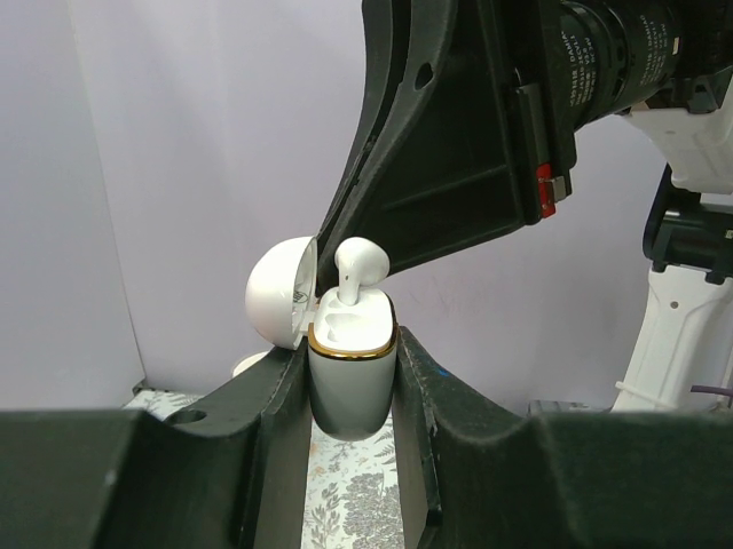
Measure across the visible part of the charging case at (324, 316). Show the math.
Actual size ≈ 5.3 cm
Edges: (277, 244), (388, 414)
Apparent size = √((388 − 277)² + (414 − 244)²) = 203 px
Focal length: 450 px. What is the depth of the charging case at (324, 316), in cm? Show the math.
Depth = focal length × actual size / apparent size = 450 × 5.3 / 203 = 11.7 cm
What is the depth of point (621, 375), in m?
0.723
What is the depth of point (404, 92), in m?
0.155
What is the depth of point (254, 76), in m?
0.674
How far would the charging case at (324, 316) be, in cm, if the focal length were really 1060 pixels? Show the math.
Depth = focal length × actual size / apparent size = 1060 × 5.3 / 203 = 27.7 cm
